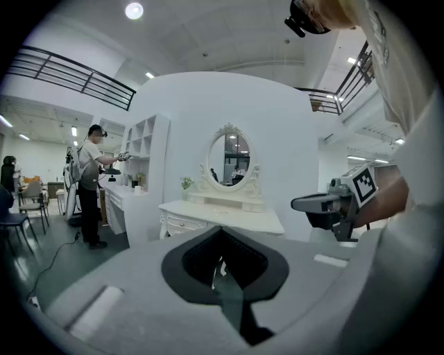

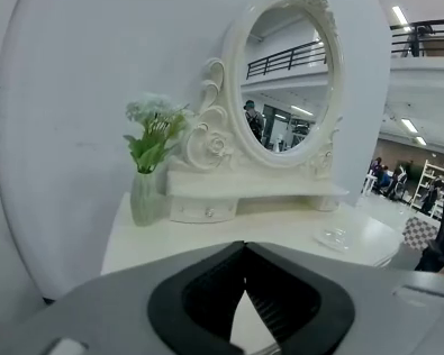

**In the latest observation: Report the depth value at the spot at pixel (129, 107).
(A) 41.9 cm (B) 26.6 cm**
(B) 26.6 cm

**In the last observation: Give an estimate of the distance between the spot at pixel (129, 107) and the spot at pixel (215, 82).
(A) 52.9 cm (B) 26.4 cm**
(B) 26.4 cm

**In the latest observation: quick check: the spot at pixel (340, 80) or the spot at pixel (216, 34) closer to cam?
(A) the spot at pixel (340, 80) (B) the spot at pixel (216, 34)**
(B) the spot at pixel (216, 34)

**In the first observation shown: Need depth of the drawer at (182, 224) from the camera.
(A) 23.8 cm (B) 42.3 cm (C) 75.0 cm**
(C) 75.0 cm

